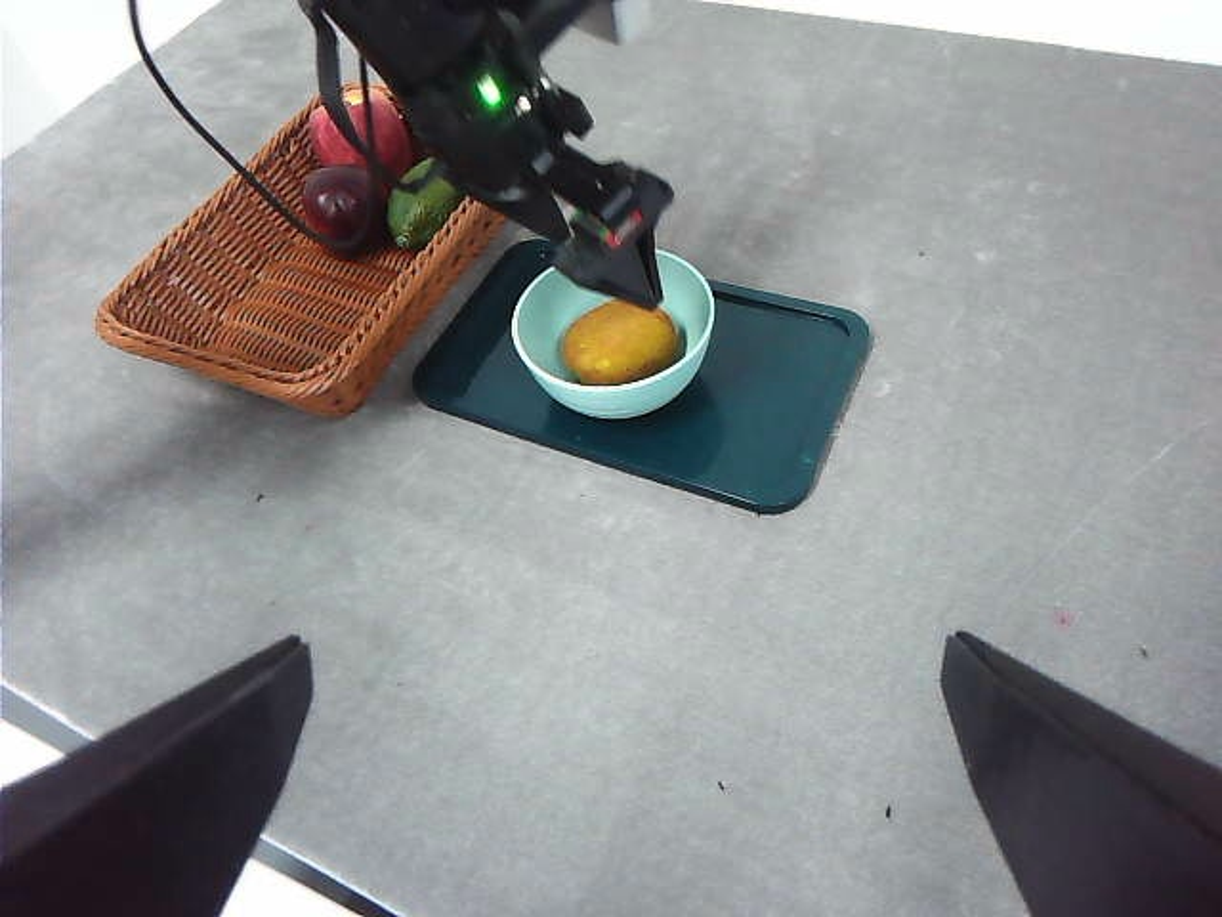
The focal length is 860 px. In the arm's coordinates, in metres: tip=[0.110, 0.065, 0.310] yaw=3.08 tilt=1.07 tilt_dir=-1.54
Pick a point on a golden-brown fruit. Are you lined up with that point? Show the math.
Golden-brown fruit: pixel (623, 344)
Where the gripper would land, going straight down: below the picture
Gap right in the picture ≈ -0.039 m
Gap up in the picture ≈ 0.318 m
Picture right, in the arm's axes = (cos(yaw), sin(yaw)) = (cos(3.08), sin(3.08)) = (-0.998, 0.062)
Picture up, in the arm's axes = (-sin(yaw), cos(yaw)) = (-0.062, -0.998)
Move = gap right * picture right + gap up * picture up = -0.039 * (-0.998, 0.062) + 0.318 * (-0.062, -0.998) = (0.019, -0.320) m
Target = tip + move = (0.110, 0.065) + (0.019, -0.320) = (0.129, -0.255) m
Distance to move = sqrt(0.019^2 + (-0.320)^2) = 0.321 m
Lined up (within 0.02 m)? 0.321 >= 0.02, so no
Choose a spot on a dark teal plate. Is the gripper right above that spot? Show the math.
Dark teal plate: pixel (766, 409)
Where the gripper would land, going straight down: below the picture
Gap right in the picture ≈ 0.042 m
Gap up in the picture ≈ 0.301 m
Picture right, in the arm's axes = (cos(yaw), sin(yaw)) = (cos(3.08), sin(3.08)) = (-0.998, 0.062)
Picture up, in the arm's axes = (-sin(yaw), cos(yaw)) = (-0.062, -0.998)
Move = gap right * picture right + gap up * picture up = 0.042 * (-0.998, 0.062) + 0.301 * (-0.062, -0.998) = (-0.061, -0.298) m
Target = tip + move = (0.110, 0.065) + (-0.061, -0.298) = (0.049, -0.233) m
Distance to move = sqrt((-0.061)^2 + (-0.298)^2) = 0.304 m
Lined up (within 0.02 m)? 0.304 >= 0.02, so no
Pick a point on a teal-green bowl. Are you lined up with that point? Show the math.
Teal-green bowl: pixel (545, 356)
Where the gripper would land, going straight down: below the picture
Gap right in the picture ≈ -0.088 m
Gap up in the picture ≈ 0.321 m
Picture right, in the arm's axes = (cos(yaw), sin(yaw)) = (cos(3.08), sin(3.08)) = (-0.998, 0.062)
Picture up, in the arm's axes = (-sin(yaw), cos(yaw)) = (-0.062, -0.998)
Move = gap right * picture right + gap up * picture up = -0.088 * (-0.998, 0.062) + 0.321 * (-0.062, -0.998) = (0.068, -0.326) m
Target = tip + move = (0.110, 0.065) + (0.068, -0.326) = (0.178, -0.261) m
Distance to move = sqrt(0.068^2 + (-0.326)^2) = 0.333 m
Lined up (within 0.02 m)? 0.333 >= 0.02, so no
